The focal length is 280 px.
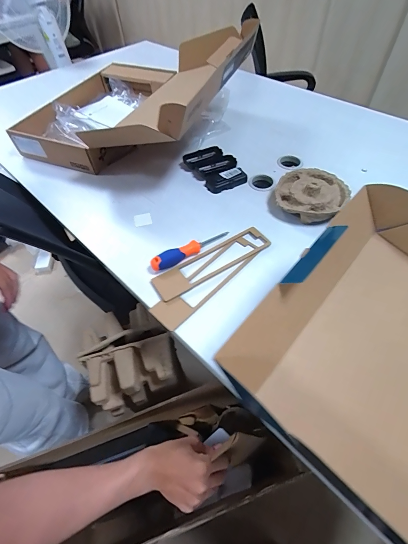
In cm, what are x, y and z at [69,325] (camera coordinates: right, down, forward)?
(-63.6, 24.8, 130.0)

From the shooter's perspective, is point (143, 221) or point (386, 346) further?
point (143, 221)

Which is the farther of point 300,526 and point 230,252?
point 300,526

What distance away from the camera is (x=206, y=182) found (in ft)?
2.351

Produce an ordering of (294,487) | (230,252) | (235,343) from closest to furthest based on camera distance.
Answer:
(235,343), (230,252), (294,487)

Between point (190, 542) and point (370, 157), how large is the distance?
4.588ft

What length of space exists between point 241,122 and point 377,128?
42.2cm

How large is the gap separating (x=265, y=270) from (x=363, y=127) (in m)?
0.684

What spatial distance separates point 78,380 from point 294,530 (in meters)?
0.905

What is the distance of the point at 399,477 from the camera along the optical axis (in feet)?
0.922

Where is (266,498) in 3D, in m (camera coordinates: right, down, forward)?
(0.226, 0.820, 0.997)

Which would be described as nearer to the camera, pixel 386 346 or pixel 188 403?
pixel 386 346

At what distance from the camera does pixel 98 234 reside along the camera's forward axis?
0.722 meters

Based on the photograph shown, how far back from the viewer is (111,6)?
2107mm

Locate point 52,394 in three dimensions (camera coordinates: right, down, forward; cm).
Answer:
(-37.1, 29.9, 67.3)

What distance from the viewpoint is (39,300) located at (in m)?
1.318

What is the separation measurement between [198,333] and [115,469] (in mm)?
227

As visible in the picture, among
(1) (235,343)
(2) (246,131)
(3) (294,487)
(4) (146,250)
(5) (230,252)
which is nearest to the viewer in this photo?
(1) (235,343)

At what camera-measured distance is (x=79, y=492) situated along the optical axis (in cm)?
34.8

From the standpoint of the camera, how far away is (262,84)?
1.088 meters

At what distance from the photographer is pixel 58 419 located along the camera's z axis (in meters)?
0.682

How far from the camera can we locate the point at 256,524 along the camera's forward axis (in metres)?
0.952

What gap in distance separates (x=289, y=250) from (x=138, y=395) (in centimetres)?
50.7
